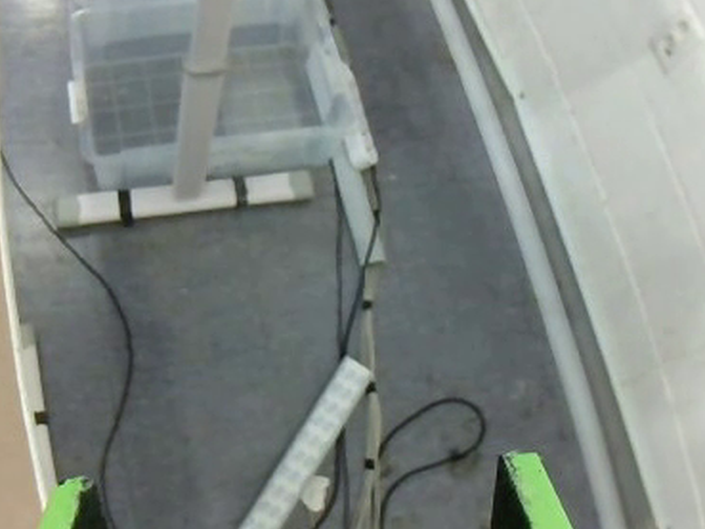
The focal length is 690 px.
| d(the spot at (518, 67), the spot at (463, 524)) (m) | 0.99 |
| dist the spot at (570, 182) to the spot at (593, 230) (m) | 0.12 |
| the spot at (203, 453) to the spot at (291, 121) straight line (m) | 0.71 |
